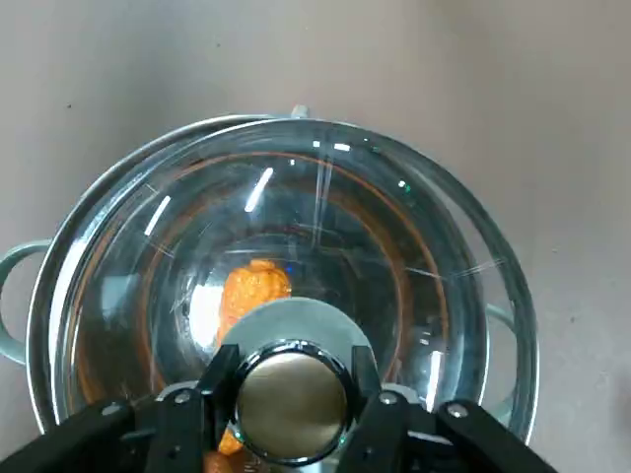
Q1. depth check: the spot at pixel 220,164 vs the corn @ 255,290, which is farther
A1. The corn @ 255,290

Q2. How far off is the spot at pixel 477,311 from the corn @ 255,290? Round it.
A2. About 5 inches

Q3. how about the spot at pixel 395,195, is it farther than 3.4 inches from the camera
True or false?
A3. True

Q4. At what distance from the camera does the spot at pixel 417,69 appear? Round it.
A4. About 14 inches

